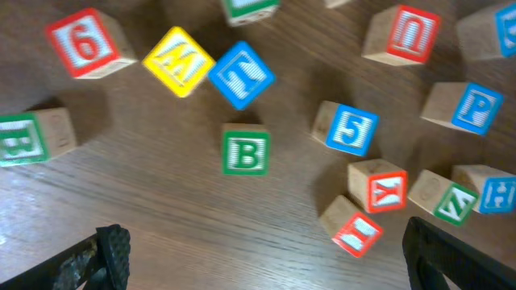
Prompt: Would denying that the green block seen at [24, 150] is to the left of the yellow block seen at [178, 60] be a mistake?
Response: Yes

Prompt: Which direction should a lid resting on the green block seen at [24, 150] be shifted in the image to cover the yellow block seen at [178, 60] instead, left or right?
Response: Right

